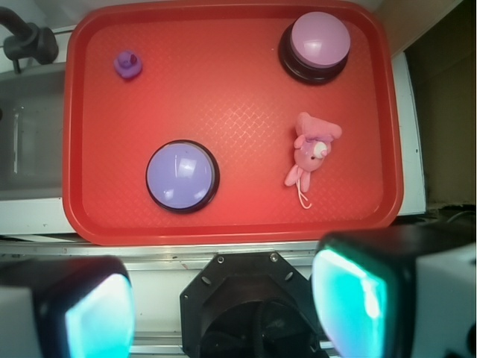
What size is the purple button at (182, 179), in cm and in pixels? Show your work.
Actual size ~ 8.2 cm
Edge pixels: (182, 140), (182, 212)
Apparent size = 212 - 140 = 72 px
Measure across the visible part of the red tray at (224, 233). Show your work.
Actual size ~ 41.0 cm
Edge pixels: (64, 125), (396, 117)
Apparent size = sqrt((396 - 64)**2 + (125 - 117)**2) = 332 px
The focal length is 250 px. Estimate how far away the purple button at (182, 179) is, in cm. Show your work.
Distance from the camera = focal length * actual size / apparent size = 250 * 8.2 / 72 = 28.5 cm
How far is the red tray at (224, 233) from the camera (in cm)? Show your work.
Distance from the camera = focal length * actual size / apparent size = 250 * 41.0 / 332 = 30.9 cm
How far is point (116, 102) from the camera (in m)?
0.305
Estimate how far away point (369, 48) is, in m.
0.312
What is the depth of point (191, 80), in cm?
30.8
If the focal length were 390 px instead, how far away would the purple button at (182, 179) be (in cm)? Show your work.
Distance from the camera = focal length * actual size / apparent size = 390 * 8.2 / 72 = 44.4 cm
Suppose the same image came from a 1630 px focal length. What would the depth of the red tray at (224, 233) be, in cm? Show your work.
Distance from the camera = focal length * actual size / apparent size = 1630 * 41.0 / 332 = 201.3 cm
